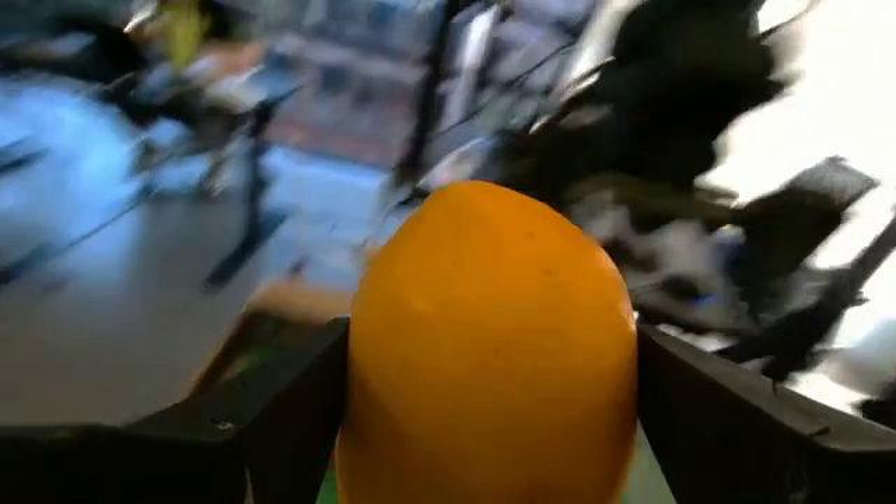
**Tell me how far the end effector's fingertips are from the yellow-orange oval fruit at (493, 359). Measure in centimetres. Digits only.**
2.8

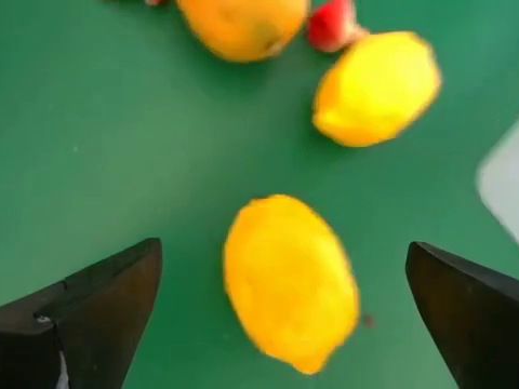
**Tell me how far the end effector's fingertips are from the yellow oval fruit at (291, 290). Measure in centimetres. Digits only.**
2.3

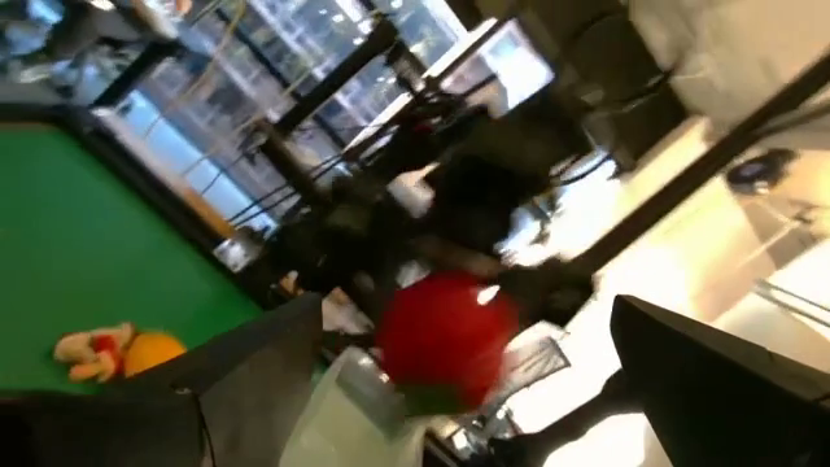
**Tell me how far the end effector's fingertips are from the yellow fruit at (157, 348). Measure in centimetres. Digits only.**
40.5

